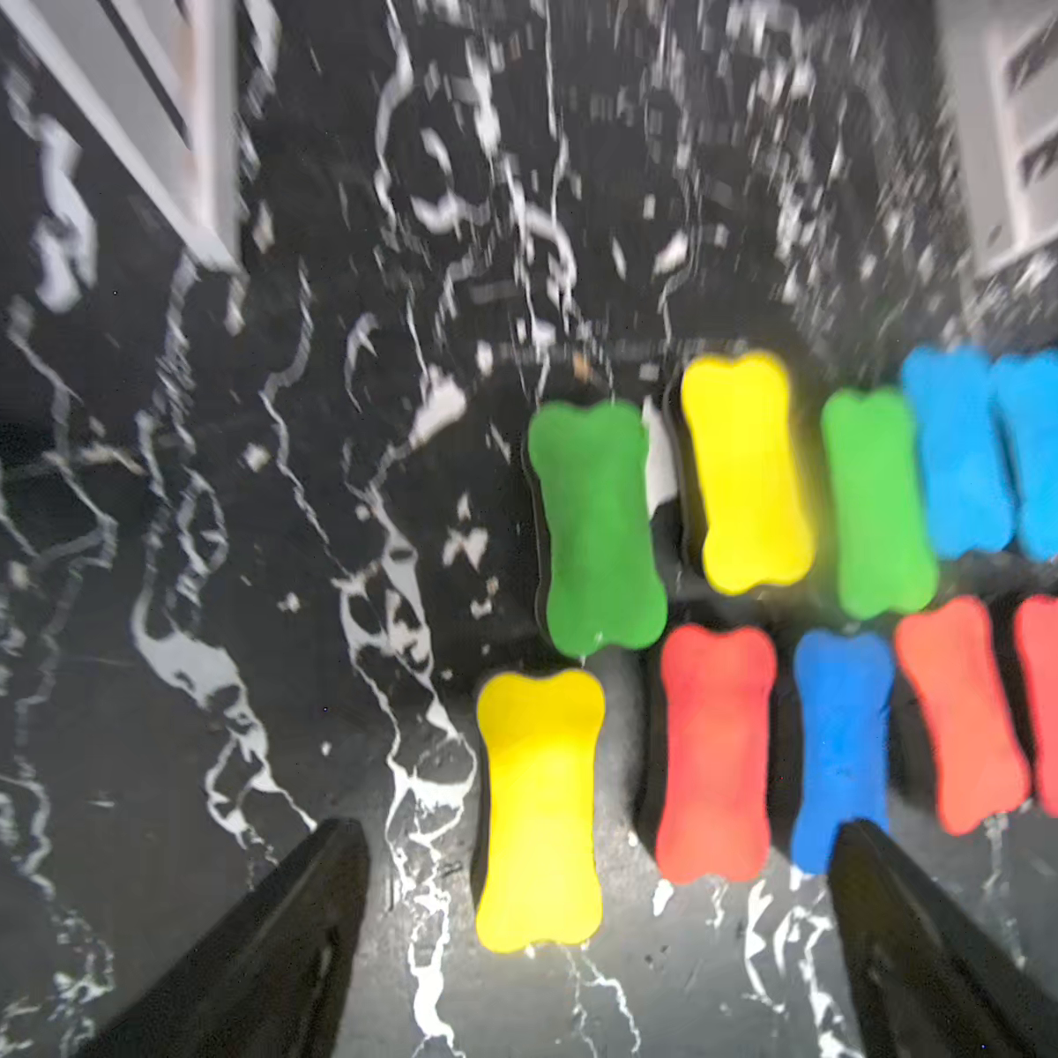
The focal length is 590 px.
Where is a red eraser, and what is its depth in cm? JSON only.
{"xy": [718, 670], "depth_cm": 18.5}
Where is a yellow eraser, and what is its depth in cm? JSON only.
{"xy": [541, 718], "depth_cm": 17.1}
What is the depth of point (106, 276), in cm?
17.3
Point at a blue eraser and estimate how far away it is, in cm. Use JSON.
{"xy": [841, 666], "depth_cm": 19.3}
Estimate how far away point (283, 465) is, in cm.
17.9
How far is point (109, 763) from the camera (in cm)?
16.2
